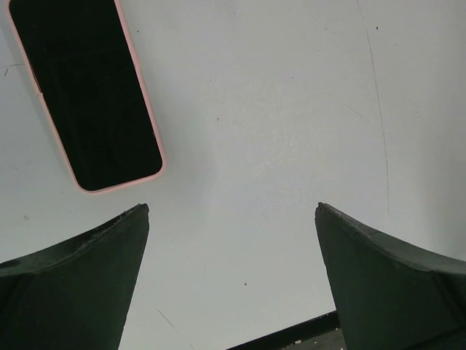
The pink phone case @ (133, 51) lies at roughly 216 mm from the camera.
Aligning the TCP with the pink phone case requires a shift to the left.
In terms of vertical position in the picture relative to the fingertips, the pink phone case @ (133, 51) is further up.
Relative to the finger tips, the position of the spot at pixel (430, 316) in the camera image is lower.
